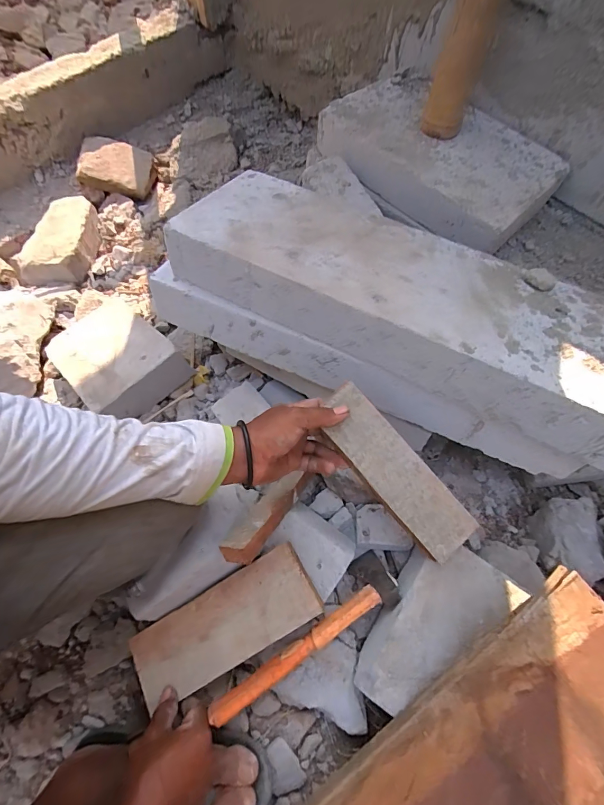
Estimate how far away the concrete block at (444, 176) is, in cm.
67.4
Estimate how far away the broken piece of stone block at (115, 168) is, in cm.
90.2
